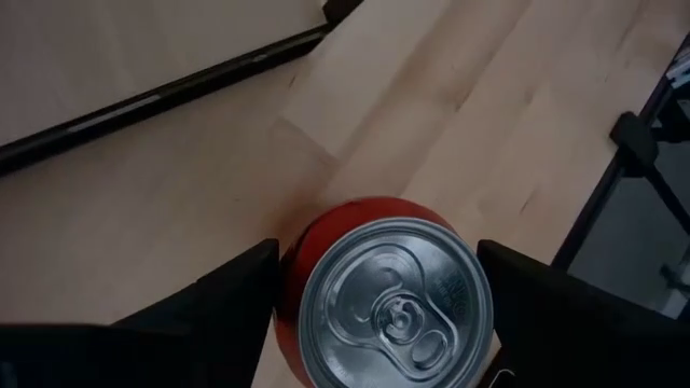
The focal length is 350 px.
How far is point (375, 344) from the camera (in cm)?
9.3
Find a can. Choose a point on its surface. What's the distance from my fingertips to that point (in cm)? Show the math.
Where the fingertips would meet: pixel (379, 258), depth ≈ 11.0 cm
Can: pixel (384, 313), depth ≈ 9.3 cm
Ahead = object depth − fingertip depth = 9.3 − 11.0 = -1.7 cm
Right of the fingertips ≈ 0.0 cm
Down from the fingertips ≈ 1.2 cm
Straight-line distance = √(ahead² + right² + down²) = √((-1.7)² + 0.0² + 1.2²) = 2.1 cm
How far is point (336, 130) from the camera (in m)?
0.208
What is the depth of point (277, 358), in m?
0.212
